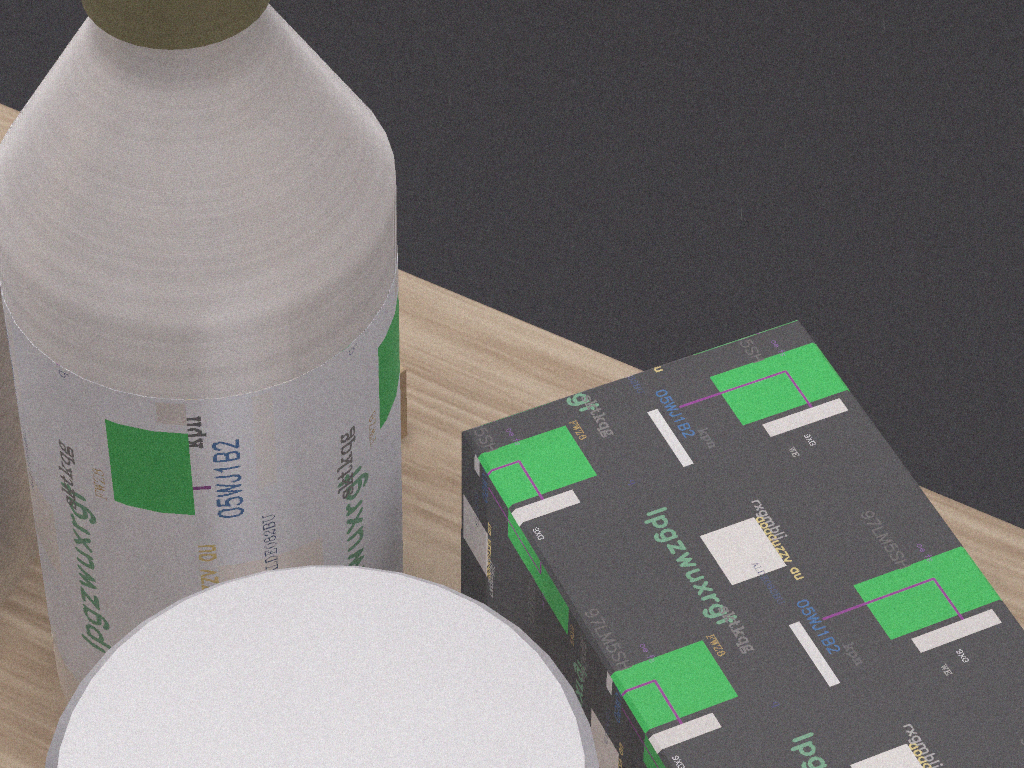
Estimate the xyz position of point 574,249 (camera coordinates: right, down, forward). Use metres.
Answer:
(0.031, -0.067, 1.580)

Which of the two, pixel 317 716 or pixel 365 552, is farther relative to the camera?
pixel 365 552

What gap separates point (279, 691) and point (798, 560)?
0.143 m

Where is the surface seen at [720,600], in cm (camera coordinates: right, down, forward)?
(3.6, 3.7, 54.0)

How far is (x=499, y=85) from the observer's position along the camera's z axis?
5.456ft

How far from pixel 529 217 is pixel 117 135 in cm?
110.9

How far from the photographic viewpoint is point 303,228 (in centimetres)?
49.9

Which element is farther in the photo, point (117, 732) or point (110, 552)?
point (110, 552)

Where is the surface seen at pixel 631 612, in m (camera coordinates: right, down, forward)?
(0.020, 0.039, 0.537)

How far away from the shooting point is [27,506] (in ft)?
2.008

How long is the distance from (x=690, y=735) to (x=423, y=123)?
1.141 m

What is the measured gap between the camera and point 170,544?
53.6cm

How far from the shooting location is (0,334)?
1.889 feet

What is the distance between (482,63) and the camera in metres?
1.675

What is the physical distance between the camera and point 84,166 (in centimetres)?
49.4

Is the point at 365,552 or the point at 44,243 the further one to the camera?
the point at 365,552

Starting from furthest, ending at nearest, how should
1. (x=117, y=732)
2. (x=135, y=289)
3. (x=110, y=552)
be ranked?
1. (x=110, y=552)
2. (x=135, y=289)
3. (x=117, y=732)

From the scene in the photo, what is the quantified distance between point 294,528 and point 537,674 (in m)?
0.116

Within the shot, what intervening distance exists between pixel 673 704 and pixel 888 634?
40 mm

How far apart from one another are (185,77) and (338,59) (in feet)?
3.928

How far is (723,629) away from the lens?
21.07 inches

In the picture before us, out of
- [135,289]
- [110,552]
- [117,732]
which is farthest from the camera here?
[110,552]

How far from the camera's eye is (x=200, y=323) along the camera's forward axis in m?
0.497
